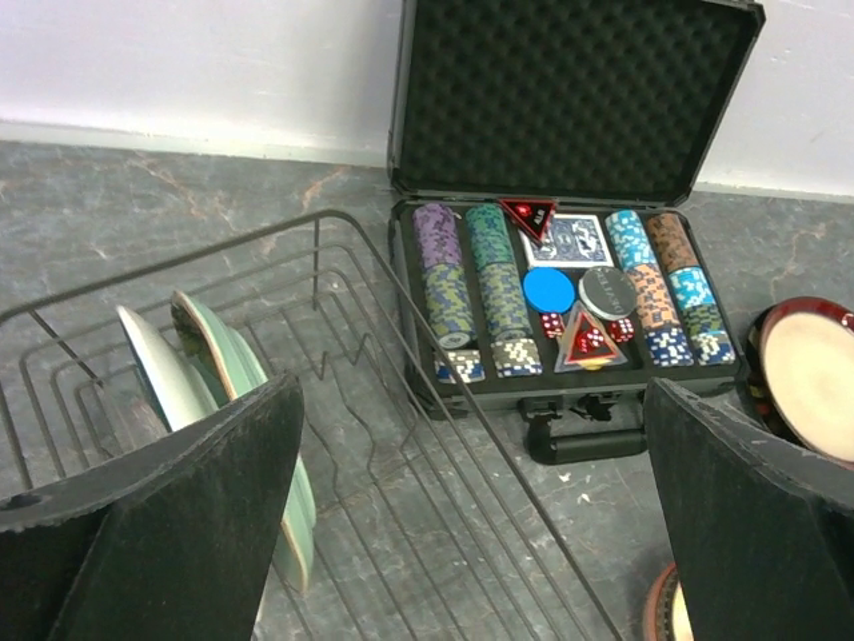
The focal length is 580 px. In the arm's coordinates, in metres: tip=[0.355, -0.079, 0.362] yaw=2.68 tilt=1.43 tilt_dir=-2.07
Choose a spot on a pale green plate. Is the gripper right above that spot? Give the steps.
Pale green plate: pixel (214, 341)
Spot straight below the gripper: (365, 574)
Gap right in the picture ≈ -0.101 m
Gap up in the picture ≈ 0.085 m
Picture right, in the arm's axes = (cos(yaw), sin(yaw)) = (cos(2.68), sin(2.68)) = (-0.895, 0.445)
Picture up, in the arm's axes = (-sin(yaw), cos(yaw)) = (-0.445, -0.895)
Move = gap right × picture right + gap up × picture up = -0.101 × (-0.895, 0.445) + 0.085 × (-0.445, -0.895) = (0.053, -0.121) m
Goal = tip + move = (0.355, -0.079) + (0.053, -0.121) = (0.408, -0.200) m
Distance to move = √(0.053² + (-0.121)²) = 0.132 m
Lined up (within 0.02 m)? 0.132 ≥ 0.02, so no
